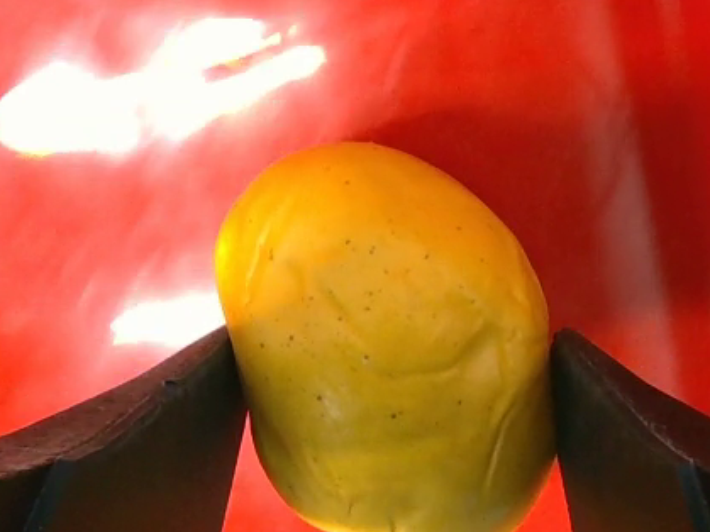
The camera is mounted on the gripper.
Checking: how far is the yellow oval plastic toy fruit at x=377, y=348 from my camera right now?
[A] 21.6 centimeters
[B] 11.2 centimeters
B
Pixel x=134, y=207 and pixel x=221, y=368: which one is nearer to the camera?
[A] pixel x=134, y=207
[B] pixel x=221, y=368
B
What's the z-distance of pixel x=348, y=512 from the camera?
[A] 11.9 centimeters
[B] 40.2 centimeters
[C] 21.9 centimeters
A
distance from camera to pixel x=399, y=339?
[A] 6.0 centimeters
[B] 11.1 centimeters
B
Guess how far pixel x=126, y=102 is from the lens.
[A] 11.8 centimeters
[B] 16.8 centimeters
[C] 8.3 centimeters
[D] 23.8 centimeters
B
